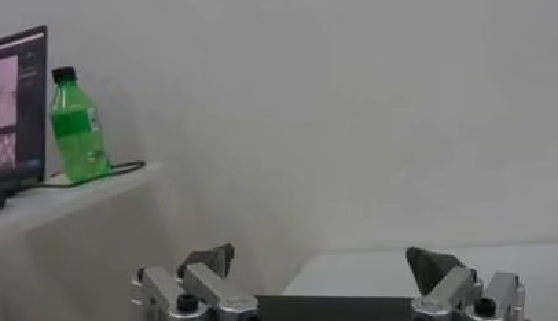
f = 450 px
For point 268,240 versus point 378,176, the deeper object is point 268,240.
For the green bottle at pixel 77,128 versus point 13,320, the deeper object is point 13,320.
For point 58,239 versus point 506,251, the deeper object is point 58,239.
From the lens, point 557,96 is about 57.8 cm away.
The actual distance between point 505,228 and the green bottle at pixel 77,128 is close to 63.4 cm.
